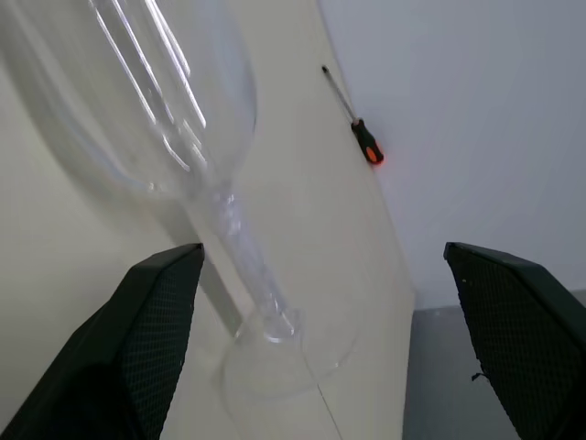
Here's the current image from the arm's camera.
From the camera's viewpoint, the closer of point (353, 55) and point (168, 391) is point (168, 391).
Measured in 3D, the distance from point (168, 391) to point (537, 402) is 0.072 m.
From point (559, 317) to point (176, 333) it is 0.074 m.
